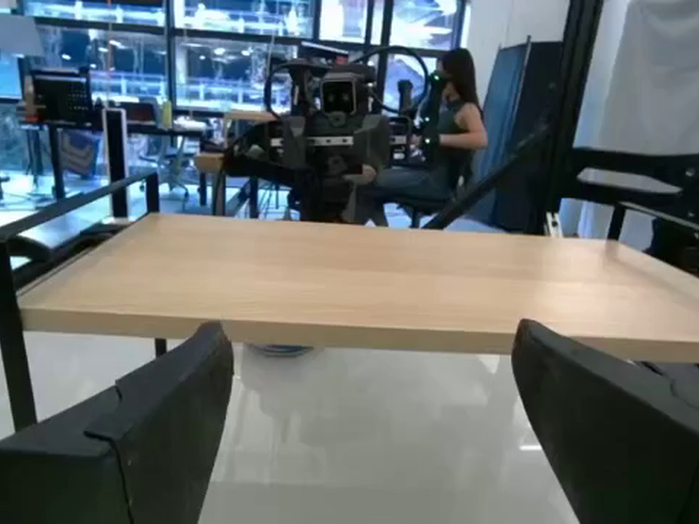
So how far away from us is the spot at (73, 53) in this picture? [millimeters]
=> Around 3326 mm
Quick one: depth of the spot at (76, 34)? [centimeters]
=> Around 329.5 cm
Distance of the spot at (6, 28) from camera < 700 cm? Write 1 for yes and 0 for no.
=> 1
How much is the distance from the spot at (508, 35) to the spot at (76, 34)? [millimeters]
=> Around 3112 mm
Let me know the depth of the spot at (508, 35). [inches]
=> Around 135.2 in
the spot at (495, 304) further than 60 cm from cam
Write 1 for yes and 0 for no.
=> 0
